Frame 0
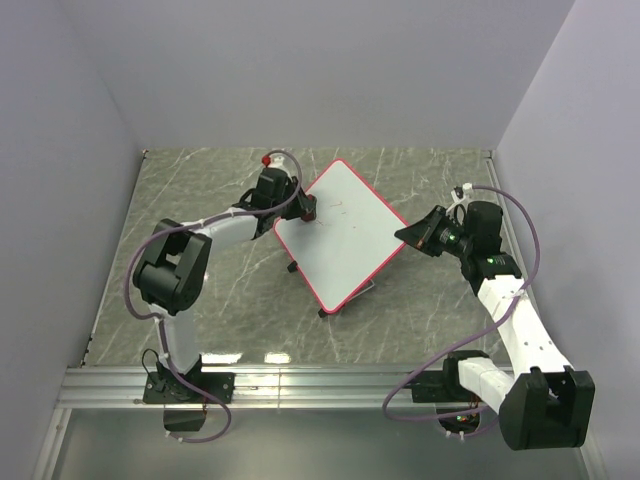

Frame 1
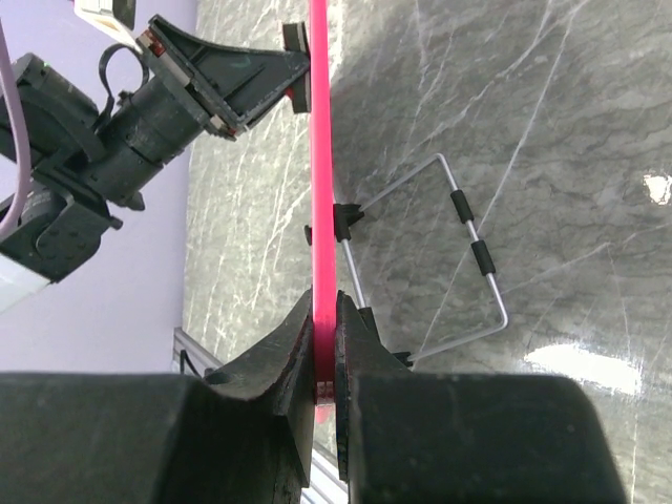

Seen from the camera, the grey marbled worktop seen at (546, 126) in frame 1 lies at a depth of 28.0 cm.
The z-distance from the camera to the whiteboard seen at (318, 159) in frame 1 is 12.8 cm.
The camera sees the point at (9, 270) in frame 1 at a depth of 32.8 cm.
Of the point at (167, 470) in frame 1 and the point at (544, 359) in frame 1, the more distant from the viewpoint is the point at (544, 359) in frame 1.
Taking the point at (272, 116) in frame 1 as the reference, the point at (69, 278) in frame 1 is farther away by 17.8 cm.
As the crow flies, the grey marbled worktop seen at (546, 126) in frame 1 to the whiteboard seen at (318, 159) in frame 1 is 21.8 cm.
